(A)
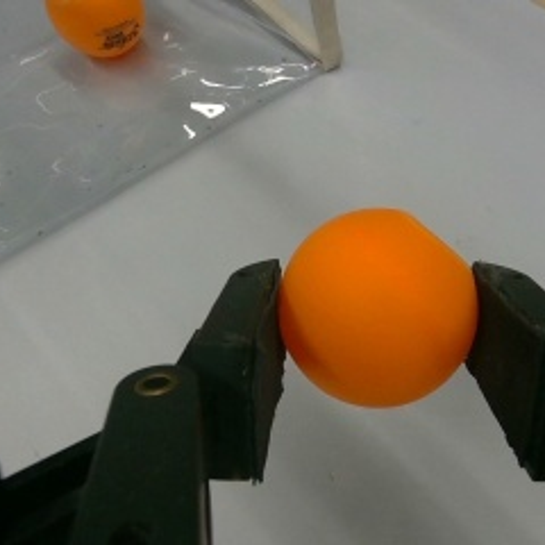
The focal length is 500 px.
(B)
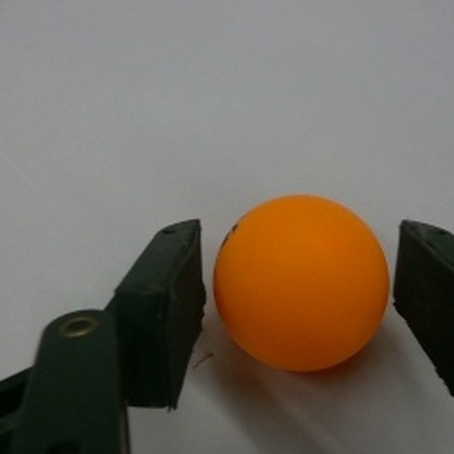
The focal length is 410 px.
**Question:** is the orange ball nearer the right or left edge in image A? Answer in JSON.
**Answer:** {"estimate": "right"}

